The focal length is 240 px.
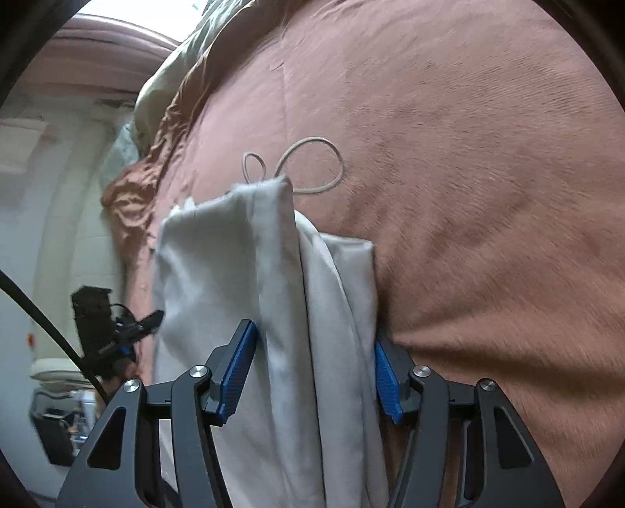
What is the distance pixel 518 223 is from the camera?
3.02 inches

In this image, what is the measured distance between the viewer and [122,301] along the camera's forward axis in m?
0.991

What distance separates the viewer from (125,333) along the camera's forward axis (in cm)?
23.3

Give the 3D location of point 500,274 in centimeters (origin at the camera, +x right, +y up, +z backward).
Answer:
(8.1, -0.5, -8.0)

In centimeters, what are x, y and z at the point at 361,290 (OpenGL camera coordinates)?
(2.5, -1.4, -11.8)

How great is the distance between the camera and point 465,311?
89mm

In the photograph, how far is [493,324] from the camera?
77mm

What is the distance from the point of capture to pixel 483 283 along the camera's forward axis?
0.281 ft

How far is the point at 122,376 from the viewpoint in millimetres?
234

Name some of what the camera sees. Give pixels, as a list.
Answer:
- drawstring (314, 138)

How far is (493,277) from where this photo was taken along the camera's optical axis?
0.271 feet
